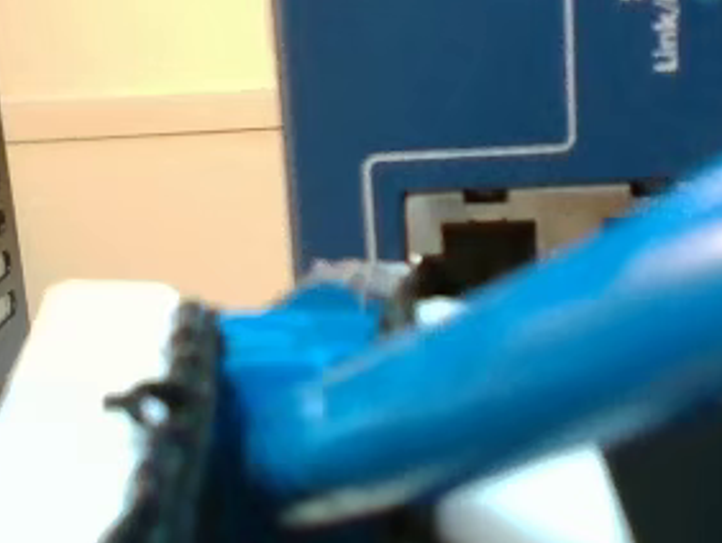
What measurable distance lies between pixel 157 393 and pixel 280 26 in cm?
3.7

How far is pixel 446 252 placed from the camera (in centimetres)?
12.2

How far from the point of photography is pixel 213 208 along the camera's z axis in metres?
2.210

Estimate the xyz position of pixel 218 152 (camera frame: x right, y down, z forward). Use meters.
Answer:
(-0.198, -0.166, 2.182)

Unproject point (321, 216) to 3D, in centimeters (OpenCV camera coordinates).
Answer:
(-0.3, -0.4, 12.2)

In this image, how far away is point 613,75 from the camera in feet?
0.383

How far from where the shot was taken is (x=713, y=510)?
0.273 feet

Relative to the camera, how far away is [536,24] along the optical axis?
0.382 feet

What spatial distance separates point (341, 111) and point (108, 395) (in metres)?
0.037

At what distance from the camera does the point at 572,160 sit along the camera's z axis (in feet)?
0.390

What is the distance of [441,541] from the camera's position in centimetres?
8.0

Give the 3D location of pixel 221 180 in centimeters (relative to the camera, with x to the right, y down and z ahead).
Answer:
(-19.6, -12.8, 219.4)

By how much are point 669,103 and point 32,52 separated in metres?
2.110

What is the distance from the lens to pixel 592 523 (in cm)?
8.2

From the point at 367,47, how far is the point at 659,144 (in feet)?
0.076

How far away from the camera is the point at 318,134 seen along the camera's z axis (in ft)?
0.395

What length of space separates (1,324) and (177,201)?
171.2cm
